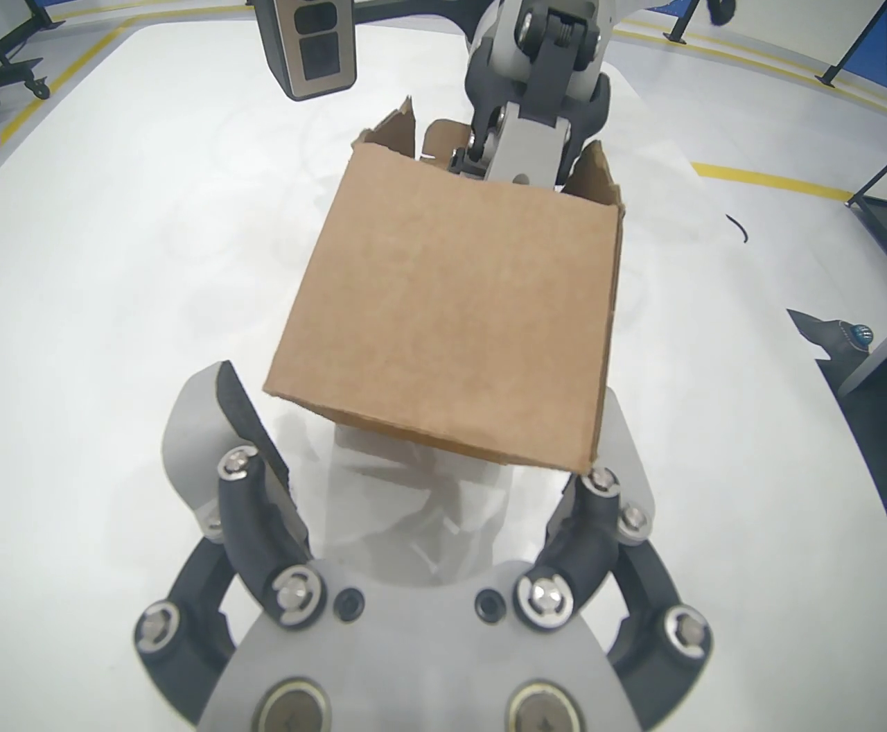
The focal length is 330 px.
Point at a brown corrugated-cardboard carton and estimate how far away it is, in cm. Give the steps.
Position in the image: (451, 316)
Opposite edges: (314, 248), (612, 317)
Size in the image = sqrt((612 - 314)^2 + (317 - 248)^2) = 306 px
True size ≈ 7.7 cm
Depth = focal length * true size / size in the image = 330 * 7.7 / 306 = 8.3 cm
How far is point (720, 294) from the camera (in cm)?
22.2
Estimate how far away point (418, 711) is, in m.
0.05
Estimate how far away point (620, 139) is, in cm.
30.5
